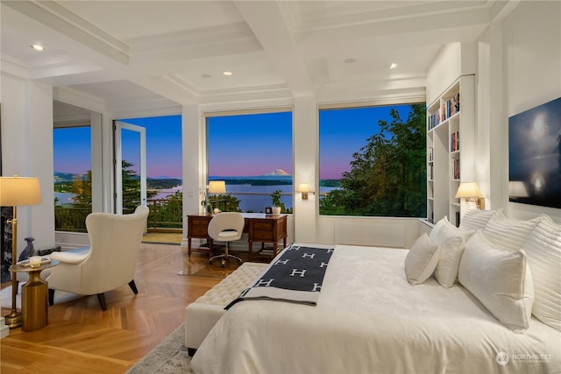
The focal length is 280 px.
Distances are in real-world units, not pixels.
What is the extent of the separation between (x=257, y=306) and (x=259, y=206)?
14.0ft

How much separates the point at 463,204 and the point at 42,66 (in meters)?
5.82

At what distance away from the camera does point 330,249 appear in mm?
3027

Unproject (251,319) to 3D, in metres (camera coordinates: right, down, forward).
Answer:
(-0.17, 0.75, 1.58)

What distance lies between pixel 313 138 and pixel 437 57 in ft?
7.09

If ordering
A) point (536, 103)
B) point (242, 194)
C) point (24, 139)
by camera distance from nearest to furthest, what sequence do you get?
point (536, 103) < point (24, 139) < point (242, 194)

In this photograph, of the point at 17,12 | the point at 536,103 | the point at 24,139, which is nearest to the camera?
the point at 536,103

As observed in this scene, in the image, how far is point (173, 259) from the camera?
4.78 meters

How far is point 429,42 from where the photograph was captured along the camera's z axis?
9.98 feet

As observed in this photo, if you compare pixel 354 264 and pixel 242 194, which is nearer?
pixel 354 264

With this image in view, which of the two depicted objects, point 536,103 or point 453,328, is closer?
point 453,328

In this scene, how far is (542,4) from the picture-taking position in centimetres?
202

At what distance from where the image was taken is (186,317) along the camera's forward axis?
80.4 inches

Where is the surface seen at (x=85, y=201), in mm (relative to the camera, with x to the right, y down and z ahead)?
(-4451, 320, 6363)

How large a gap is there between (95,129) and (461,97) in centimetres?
664

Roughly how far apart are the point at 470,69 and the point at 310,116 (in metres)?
2.51

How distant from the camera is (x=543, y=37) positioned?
200 cm

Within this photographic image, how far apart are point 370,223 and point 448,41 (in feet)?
9.99

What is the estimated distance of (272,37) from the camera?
291 centimetres

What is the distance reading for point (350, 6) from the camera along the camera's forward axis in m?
2.82

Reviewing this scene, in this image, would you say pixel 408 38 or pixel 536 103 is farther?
pixel 408 38

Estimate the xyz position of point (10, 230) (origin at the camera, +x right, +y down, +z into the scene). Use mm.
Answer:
(-3832, 623, 3965)

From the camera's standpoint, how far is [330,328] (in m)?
1.48
